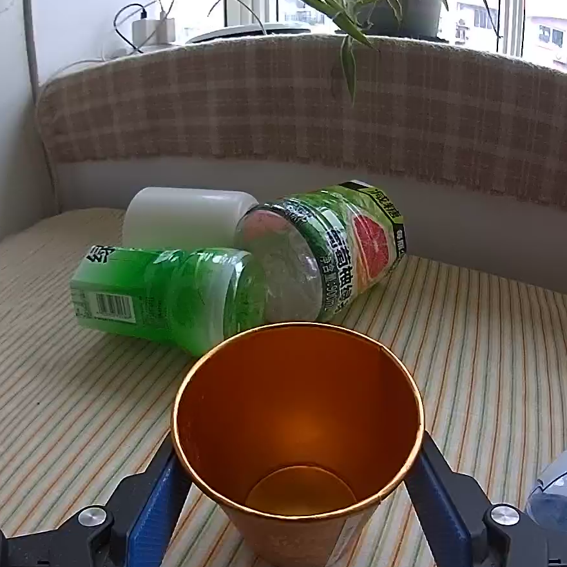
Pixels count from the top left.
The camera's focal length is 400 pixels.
Out of the green bottle at pixel (x=192, y=300) and the orange paper cup at pixel (x=299, y=422), the one further from the camera is the green bottle.
The real-world width of the green bottle at pixel (x=192, y=300) is close to 5.3 cm.
From the lens, the white container at pixel (x=163, y=219) is about 26.6 cm away.
